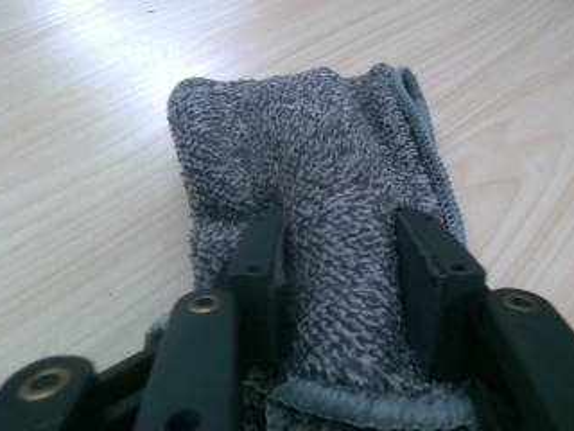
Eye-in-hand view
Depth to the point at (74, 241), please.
I'd estimate 15.1cm.
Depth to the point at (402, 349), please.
I'd estimate 8.2cm.
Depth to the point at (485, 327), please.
I'd estimate 6.9cm.
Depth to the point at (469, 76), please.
I'd estimate 20.3cm.
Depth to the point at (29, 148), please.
I'd estimate 18.1cm.
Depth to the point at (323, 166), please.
I'd estimate 10.8cm.
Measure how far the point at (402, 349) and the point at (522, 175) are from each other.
It comes to 12.1cm.
